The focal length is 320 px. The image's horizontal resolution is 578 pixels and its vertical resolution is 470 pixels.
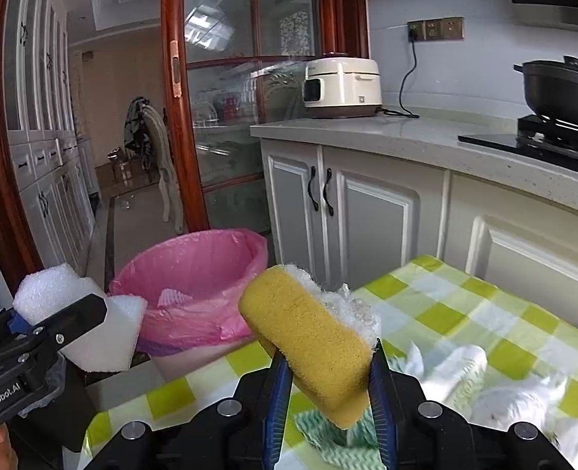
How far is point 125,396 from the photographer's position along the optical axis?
39.94 inches

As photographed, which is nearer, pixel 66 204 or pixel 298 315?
pixel 298 315

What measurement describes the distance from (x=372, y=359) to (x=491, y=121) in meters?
1.06

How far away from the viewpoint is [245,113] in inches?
48.40

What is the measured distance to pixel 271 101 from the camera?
1269 millimetres

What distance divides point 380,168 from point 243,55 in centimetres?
85.4

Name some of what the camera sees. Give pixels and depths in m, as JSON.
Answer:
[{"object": "yellow sponge", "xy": [316, 342], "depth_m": 0.109}, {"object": "checked tabletop", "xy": [556, 342], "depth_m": 0.289}]

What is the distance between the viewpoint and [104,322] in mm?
168

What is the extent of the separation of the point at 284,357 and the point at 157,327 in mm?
305

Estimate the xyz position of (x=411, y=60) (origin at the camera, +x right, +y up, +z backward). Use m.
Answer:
(0.456, 0.710, -1.061)

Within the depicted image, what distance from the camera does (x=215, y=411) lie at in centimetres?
7.3

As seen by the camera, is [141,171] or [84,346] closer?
[84,346]

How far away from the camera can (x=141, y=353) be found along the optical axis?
4.052 feet

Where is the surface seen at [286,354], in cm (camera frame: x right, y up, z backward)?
(-0.1, -4.2, -10.9)

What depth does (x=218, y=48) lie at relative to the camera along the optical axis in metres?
1.06

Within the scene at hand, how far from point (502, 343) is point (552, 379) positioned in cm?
9.0

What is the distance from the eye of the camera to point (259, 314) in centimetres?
12.0

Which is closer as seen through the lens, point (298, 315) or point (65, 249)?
point (298, 315)
